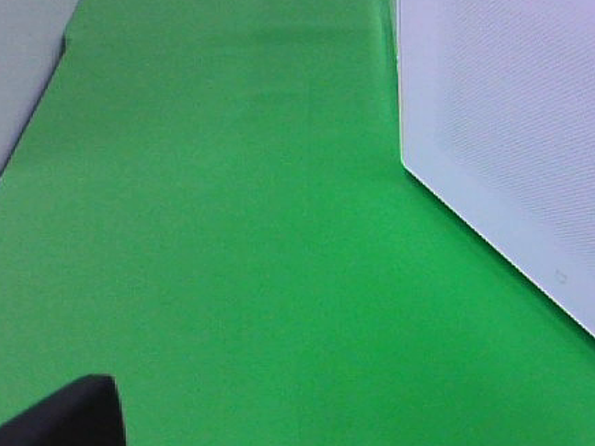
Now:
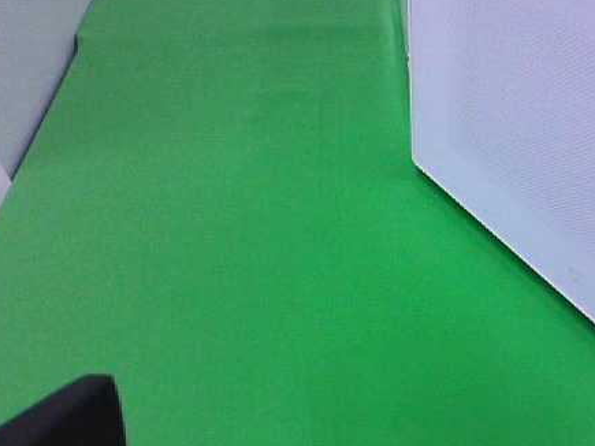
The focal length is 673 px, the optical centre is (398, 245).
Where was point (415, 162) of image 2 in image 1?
[404, 164]
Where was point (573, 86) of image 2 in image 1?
[563, 92]
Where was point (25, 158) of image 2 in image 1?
[11, 158]
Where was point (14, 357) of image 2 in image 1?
[0, 360]
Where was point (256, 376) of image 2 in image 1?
[245, 379]
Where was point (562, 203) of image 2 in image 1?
[552, 207]
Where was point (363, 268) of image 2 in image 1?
[352, 271]
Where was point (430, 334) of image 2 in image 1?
[419, 337]
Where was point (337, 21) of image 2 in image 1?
[326, 22]
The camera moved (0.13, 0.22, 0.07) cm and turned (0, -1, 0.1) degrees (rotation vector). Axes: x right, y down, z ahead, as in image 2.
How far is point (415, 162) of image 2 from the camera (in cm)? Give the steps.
Match in image 1: (404, 164)
Lens distortion: small
Corrected for the turn = (404, 164) rotated by (0, 1, -0.1) degrees = (416, 164)
Shift in y = 164 - 162 = 2 px, too small to triangulate
Estimated depth ~ 56.4 cm
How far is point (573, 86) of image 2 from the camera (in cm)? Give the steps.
Match in image 1: (563, 92)
Lens distortion: small
Corrected for the turn = (563, 92) rotated by (0, 1, -0.1) degrees = (575, 91)
Shift in y = 91 - 86 = 5 px, too small to triangulate
Estimated depth ~ 36.1 cm
